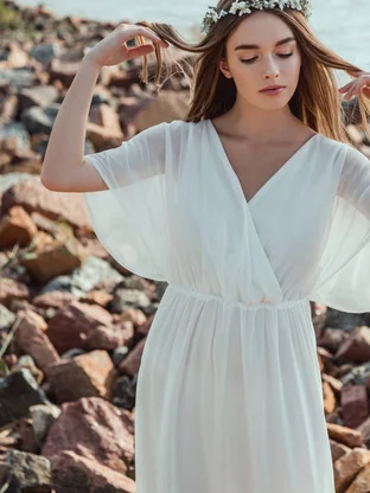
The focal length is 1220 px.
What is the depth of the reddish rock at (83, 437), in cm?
469.5
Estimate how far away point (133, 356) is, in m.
5.551
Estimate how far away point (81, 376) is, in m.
5.375
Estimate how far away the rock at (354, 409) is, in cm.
522.7
